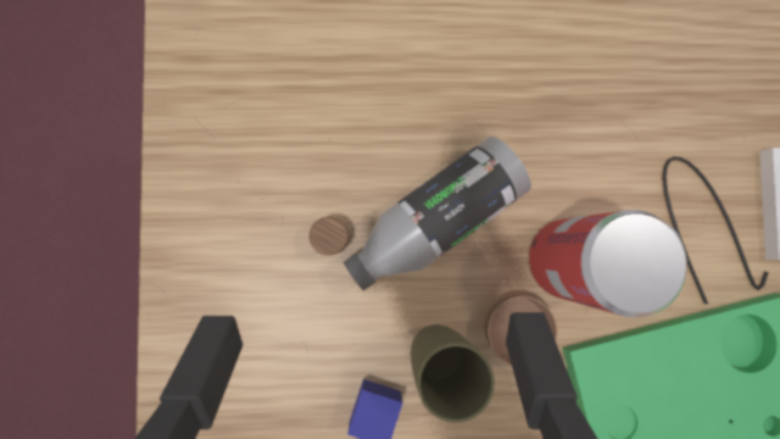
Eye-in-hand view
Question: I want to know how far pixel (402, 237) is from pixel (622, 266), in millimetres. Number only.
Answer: 155

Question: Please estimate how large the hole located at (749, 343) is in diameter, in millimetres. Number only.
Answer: 52

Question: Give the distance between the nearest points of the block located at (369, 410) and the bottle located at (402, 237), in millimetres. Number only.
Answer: 81

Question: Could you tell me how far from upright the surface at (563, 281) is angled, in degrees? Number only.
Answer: 0

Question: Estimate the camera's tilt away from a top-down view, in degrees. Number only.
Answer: 4

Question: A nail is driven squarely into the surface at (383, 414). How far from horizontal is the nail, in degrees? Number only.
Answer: 90

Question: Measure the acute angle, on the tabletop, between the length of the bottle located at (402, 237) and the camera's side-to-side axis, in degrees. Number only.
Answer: 36

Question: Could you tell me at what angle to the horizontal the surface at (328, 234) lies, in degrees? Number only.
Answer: 0

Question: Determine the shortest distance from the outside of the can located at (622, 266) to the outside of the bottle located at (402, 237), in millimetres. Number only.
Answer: 37

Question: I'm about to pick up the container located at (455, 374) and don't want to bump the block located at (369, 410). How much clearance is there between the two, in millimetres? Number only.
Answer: 21

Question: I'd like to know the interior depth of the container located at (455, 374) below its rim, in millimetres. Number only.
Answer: 84

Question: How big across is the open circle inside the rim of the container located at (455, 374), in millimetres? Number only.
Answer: 50

